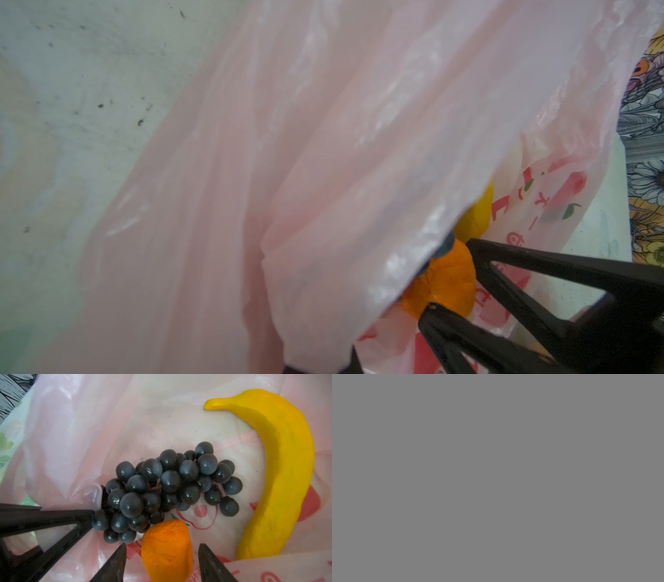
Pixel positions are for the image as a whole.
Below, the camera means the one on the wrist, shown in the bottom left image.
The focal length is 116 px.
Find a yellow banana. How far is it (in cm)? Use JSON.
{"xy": [280, 474], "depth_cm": 10.2}
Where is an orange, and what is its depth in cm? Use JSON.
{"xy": [167, 547], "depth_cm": 8.7}
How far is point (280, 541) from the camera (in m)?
0.100
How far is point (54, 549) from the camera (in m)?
0.091
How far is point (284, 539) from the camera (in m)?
0.100
